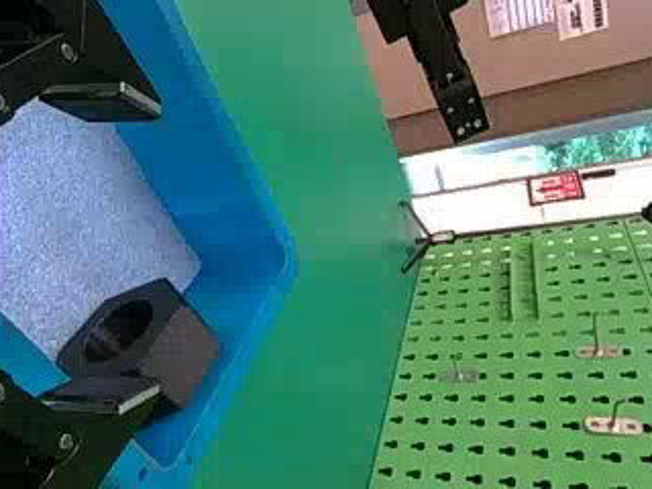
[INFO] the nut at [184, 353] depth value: 303 millimetres
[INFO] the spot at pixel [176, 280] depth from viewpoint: 413 millimetres
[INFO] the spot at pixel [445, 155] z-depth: 3580 millimetres
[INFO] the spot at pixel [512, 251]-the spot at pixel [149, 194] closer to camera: The spot at pixel [149, 194]
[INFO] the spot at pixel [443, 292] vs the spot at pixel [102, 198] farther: The spot at pixel [443, 292]
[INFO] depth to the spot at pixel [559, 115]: 2944 millimetres
